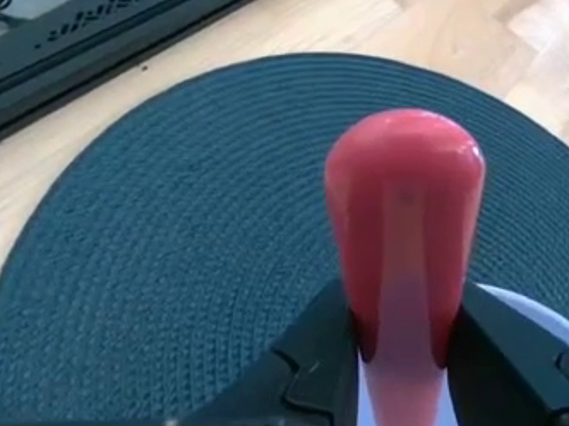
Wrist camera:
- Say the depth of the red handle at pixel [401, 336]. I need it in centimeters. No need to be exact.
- 9 cm from the camera.
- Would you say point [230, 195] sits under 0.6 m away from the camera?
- yes
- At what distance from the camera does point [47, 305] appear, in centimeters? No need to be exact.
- Estimated at 19 cm.
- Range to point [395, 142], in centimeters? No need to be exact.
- Maybe 7 cm.
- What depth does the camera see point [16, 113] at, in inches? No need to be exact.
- Around 9 in.
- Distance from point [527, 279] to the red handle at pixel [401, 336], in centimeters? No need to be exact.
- Best guess: 19 cm.
